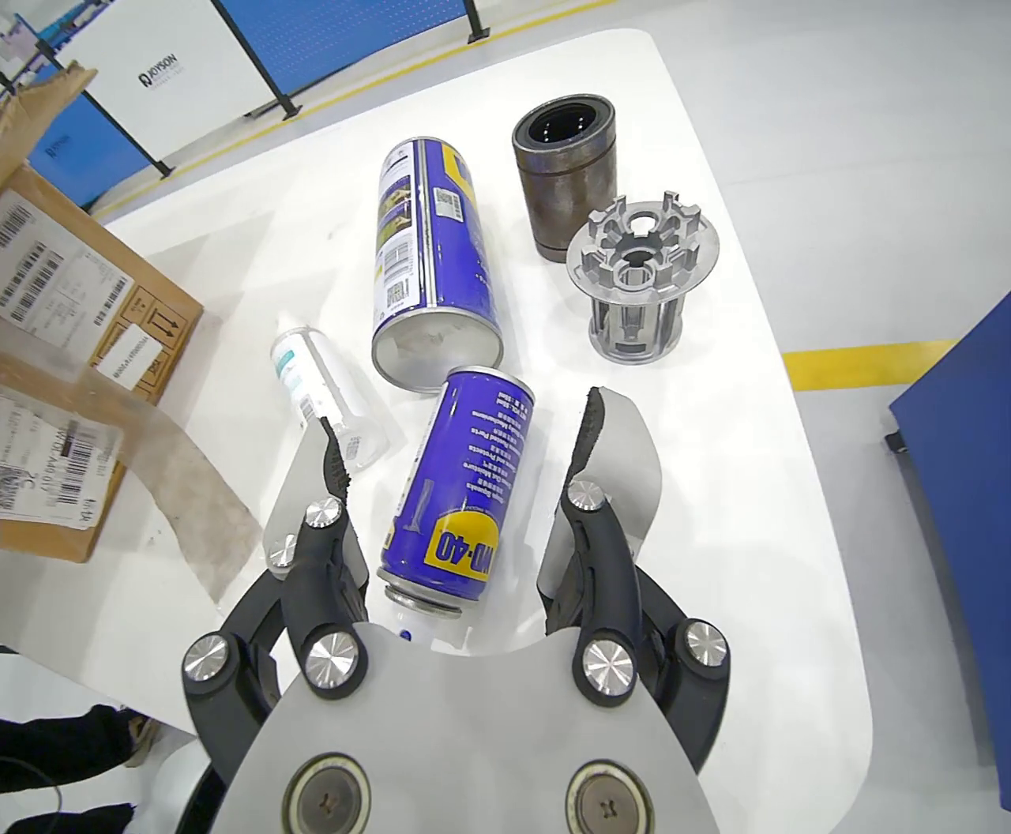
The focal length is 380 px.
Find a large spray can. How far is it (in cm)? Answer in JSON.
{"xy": [434, 261], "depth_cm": 18.3}
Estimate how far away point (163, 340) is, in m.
0.326
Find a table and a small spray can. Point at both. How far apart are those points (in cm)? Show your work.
Table: at (711, 475), depth ≈ 15.9 cm
Small spray can: at (454, 482), depth ≈ 15.1 cm
Gap in the image plane ≈ 11.0 cm
Depth gap = 15.9 − 15.1 = 0.8 cm
Total distance = √(gap in the image plane² + depth gap²) = √(11.0² + 0.8²) = 11.0 cm
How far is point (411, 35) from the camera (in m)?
2.131
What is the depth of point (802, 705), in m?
0.117
